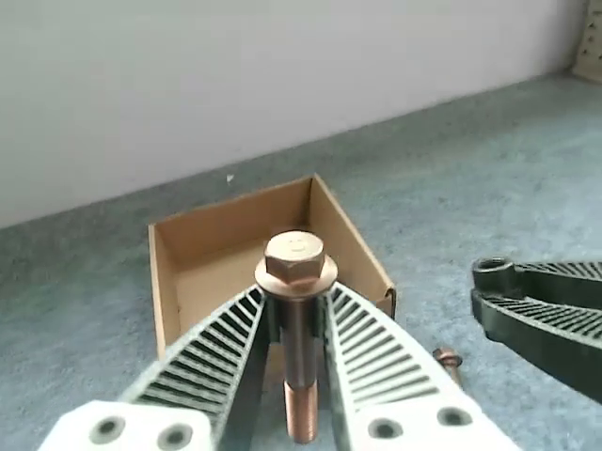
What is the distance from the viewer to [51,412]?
0.952 ft

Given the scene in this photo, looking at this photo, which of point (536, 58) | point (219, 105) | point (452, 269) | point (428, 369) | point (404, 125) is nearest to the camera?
point (428, 369)

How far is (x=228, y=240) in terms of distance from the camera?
1.280ft

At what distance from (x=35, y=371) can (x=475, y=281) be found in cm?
31.7

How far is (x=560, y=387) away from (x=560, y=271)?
4.80 inches

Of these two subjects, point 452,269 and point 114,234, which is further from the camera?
point 114,234

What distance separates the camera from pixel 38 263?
1.358 feet

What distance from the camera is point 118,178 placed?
0.48 meters

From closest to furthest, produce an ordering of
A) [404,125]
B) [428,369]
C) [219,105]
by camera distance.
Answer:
[428,369] < [219,105] < [404,125]

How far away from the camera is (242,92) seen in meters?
0.47

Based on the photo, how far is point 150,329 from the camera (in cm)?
33.6

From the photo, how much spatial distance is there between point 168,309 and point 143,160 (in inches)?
9.18

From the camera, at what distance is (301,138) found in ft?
1.75

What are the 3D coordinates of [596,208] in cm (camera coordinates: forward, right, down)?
(37.8, 26.3, -1.5)

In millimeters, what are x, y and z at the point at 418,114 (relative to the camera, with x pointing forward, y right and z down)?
(545, 151, -143)

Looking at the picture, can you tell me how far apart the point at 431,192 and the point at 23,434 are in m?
0.39

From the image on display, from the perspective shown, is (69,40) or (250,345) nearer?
(250,345)

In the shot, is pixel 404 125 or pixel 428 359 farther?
pixel 404 125

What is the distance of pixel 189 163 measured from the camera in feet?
1.64

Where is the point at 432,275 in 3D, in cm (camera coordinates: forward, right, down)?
(34.1, 10.6, 4.0)

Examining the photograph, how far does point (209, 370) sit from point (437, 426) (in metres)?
0.05

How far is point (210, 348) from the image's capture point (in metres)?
0.10

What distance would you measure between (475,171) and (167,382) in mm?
418
